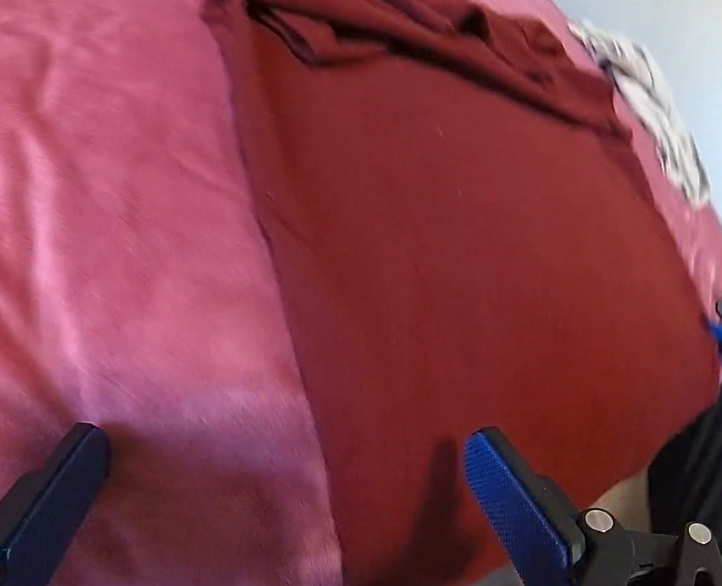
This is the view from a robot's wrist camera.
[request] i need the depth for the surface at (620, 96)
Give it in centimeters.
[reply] Approximately 54.9 centimeters.
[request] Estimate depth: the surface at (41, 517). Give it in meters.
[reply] Approximately 0.060 meters.
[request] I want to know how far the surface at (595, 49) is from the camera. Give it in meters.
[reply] Approximately 0.616 meters.
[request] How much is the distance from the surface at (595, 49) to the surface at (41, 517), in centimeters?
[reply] Approximately 91.4 centimeters.
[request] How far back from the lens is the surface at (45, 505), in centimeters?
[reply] Approximately 6.2 centimeters.
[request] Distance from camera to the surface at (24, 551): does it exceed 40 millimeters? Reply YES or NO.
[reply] YES.
